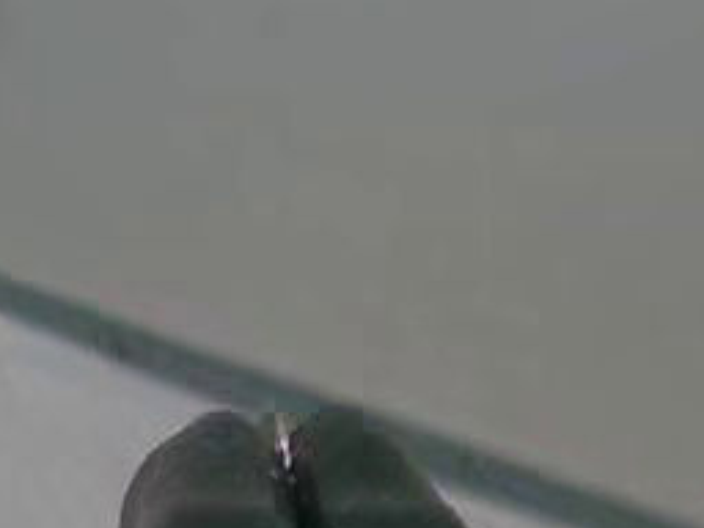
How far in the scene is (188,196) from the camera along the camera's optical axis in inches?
9.11

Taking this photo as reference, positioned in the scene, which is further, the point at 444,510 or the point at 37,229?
the point at 37,229

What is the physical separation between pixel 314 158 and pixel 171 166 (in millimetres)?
32

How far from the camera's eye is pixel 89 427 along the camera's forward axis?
0.258 meters

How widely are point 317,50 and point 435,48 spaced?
2.3cm

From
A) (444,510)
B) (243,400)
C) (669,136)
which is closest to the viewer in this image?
(444,510)

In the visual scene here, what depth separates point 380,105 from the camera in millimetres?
211

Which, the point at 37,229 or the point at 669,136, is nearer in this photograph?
the point at 669,136

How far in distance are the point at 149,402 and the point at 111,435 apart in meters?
0.015

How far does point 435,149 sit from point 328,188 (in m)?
0.022

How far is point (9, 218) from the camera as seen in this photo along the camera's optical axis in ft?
0.831

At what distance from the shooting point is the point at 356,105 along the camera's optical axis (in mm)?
213

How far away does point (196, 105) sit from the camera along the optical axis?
226mm

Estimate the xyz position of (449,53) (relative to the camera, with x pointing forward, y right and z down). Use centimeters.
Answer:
(20.4, 1.6, -3.6)

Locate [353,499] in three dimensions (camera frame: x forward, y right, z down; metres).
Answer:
(0.077, 0.000, 0.016)

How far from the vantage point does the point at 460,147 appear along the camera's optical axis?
20.7 cm

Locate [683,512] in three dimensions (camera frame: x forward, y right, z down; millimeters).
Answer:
(205, 58, 44)

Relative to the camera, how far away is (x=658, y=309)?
199 mm

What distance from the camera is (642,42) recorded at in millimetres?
191

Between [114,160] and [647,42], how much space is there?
0.108 metres

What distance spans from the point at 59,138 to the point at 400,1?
8.2cm

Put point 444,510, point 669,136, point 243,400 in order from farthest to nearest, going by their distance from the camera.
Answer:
point 243,400
point 669,136
point 444,510
